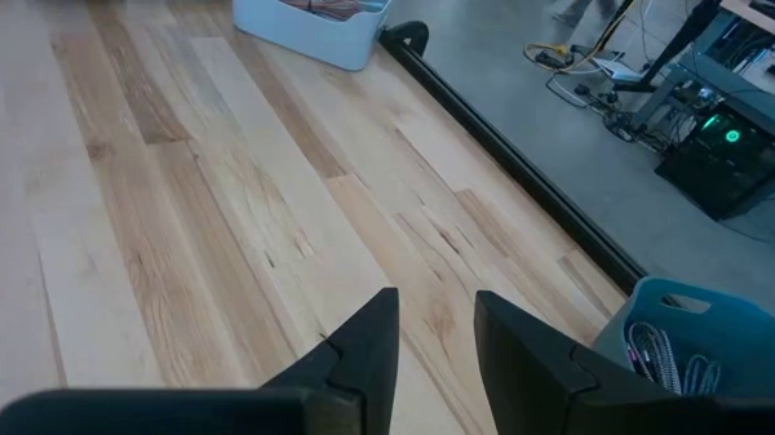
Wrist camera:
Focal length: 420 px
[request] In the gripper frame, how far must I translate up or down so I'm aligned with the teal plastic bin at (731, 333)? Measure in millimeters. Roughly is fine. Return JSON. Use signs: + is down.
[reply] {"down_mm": 151}
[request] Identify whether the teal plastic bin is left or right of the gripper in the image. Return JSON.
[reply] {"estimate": "right"}
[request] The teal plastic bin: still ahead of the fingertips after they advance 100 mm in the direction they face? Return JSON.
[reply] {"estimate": true}
